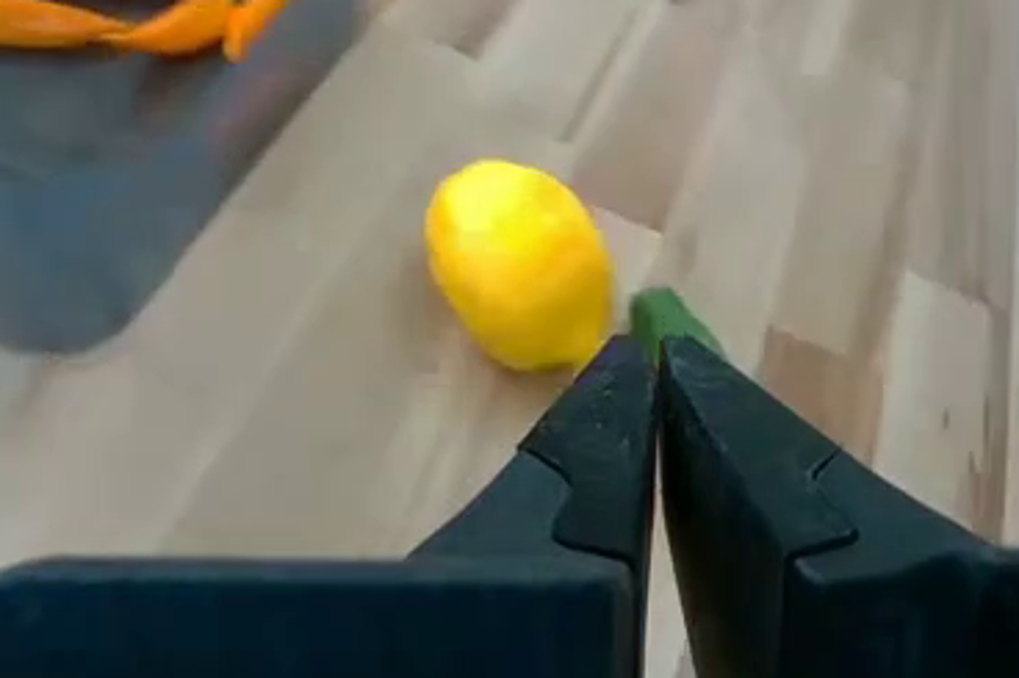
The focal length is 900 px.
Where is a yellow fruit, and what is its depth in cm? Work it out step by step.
Position in the image: (519, 267)
Edge pixels: (454, 311), (594, 221)
Span in the image = sqrt((594 - 454)^2 + (311 - 221)^2) = 166 px
Actual span ≈ 4.7 cm
Distance = focal length * actual span / span in the image = 900 * 4.7 / 166 = 25.5 cm
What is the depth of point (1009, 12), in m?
0.451
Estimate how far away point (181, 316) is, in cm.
26.0
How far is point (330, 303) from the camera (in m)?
0.274
